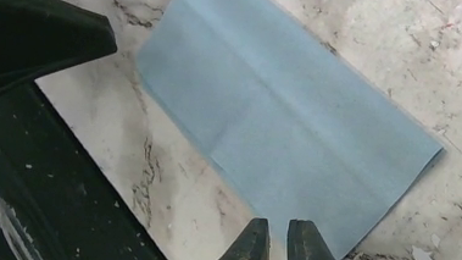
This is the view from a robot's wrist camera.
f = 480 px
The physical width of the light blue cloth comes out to 6.7 centimeters.
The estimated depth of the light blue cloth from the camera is 18.6 centimeters.
